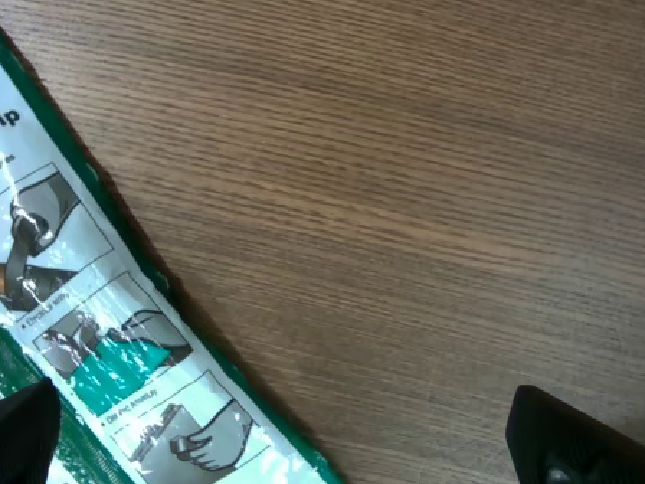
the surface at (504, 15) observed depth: 0.176 m.
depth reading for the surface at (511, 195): 0.186 m.
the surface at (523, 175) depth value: 0.185 m.
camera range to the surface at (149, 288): 0.170 m.
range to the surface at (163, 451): 0.175 m.
